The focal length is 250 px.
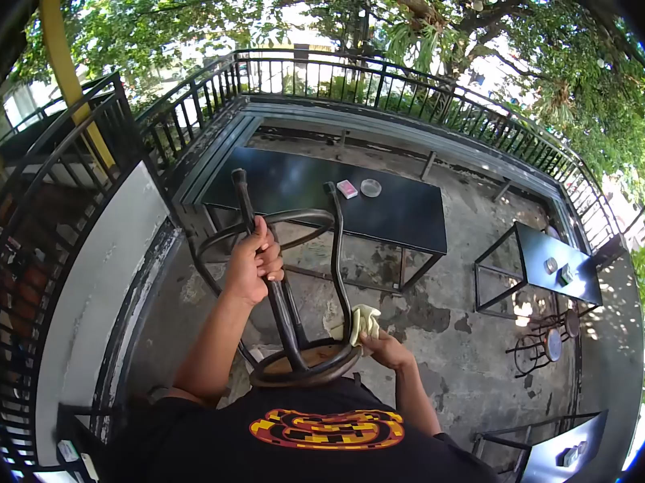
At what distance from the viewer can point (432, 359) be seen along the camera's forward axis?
55.04 inches

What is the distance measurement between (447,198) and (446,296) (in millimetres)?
1026

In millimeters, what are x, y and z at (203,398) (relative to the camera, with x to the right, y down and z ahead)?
(-210, 279, 338)

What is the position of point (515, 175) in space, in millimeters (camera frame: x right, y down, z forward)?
(1946, -676, 1871)

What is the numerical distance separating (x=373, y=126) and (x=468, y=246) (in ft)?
4.711

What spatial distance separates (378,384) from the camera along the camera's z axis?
4.332 ft

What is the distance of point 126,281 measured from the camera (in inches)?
45.56

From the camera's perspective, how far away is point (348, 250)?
5.969 feet

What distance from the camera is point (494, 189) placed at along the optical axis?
2398 millimetres

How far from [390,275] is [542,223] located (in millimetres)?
2215

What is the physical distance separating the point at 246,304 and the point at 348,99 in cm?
234.9

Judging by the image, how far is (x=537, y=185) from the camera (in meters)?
1.840

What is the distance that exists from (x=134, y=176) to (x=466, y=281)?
2.394 meters

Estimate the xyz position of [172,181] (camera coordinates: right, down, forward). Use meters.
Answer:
(-1.055, -0.431, 1.491)

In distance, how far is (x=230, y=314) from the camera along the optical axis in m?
0.349

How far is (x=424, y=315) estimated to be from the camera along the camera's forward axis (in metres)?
1.569

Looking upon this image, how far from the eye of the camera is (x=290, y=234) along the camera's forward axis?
174.9cm

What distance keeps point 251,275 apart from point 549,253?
1.978 m
